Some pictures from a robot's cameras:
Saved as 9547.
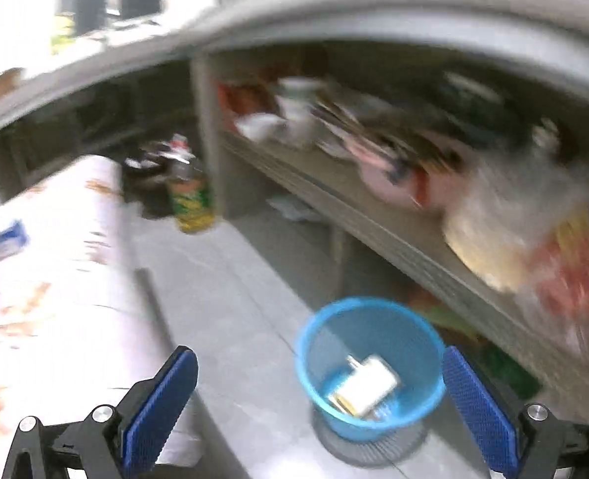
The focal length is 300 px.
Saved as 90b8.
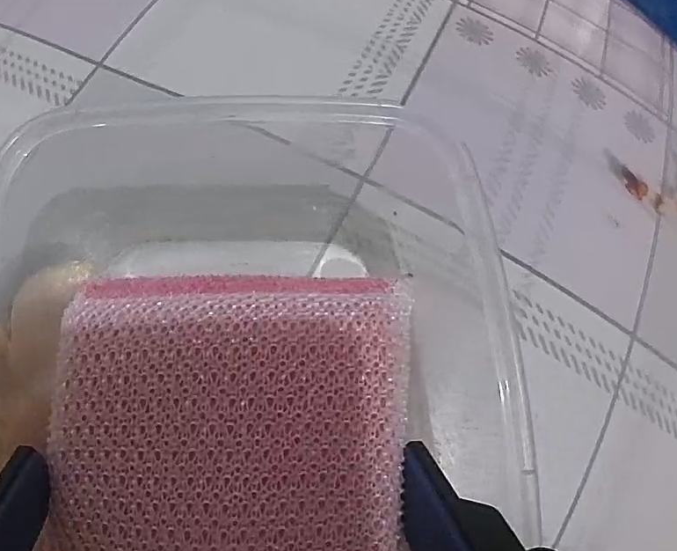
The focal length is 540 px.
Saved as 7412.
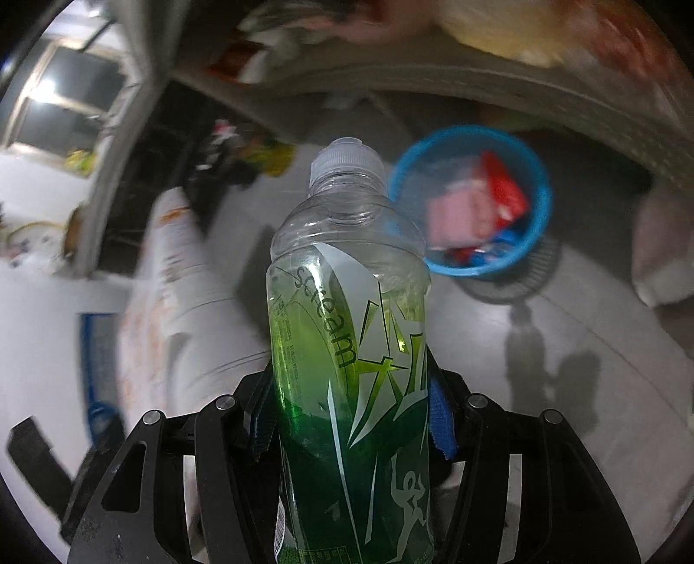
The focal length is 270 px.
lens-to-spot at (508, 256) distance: 0.282 m
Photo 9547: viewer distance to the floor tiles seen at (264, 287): 0.885 m
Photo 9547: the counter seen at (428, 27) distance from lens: 0.234 m
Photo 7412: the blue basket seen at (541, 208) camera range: 0.266 m
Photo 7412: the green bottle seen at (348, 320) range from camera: 0.080 m
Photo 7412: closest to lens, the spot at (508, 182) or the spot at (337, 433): the spot at (337, 433)
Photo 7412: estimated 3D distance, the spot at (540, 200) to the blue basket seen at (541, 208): 0.014 m
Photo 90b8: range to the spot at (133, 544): 0.089 m
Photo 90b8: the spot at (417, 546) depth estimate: 0.095 m
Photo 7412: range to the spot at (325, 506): 0.064 m
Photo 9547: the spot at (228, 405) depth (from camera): 0.583 m
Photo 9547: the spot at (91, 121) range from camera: 1.115 m
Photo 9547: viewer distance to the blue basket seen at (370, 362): 0.591 m
